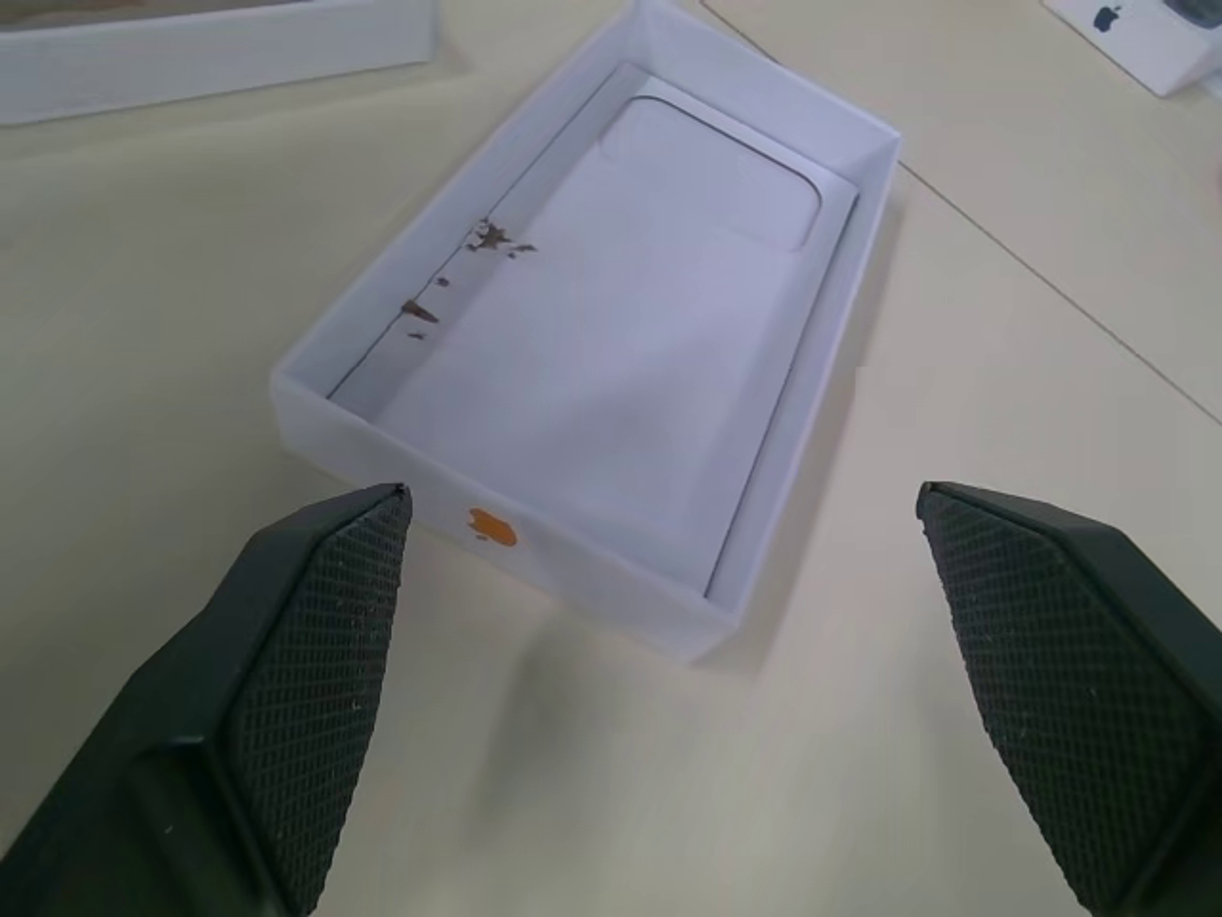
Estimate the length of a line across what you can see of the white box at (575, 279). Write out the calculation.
Actual size ~ 11.4 cm
Opposite edges: (434, 201), (818, 414)
Apparent size = sqrt((818 - 434)**2 + (414 - 201)**2) = 439 px
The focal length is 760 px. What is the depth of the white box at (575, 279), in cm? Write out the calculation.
Depth = focal length * actual size / apparent size = 760 * 11.4 / 439 = 19.7 cm
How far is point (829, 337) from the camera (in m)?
0.215
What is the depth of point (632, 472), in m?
0.192
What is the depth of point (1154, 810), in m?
0.061
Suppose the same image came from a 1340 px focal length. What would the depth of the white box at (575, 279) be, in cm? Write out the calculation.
Depth = focal length * actual size / apparent size = 1340 * 11.4 / 439 = 34.8 cm
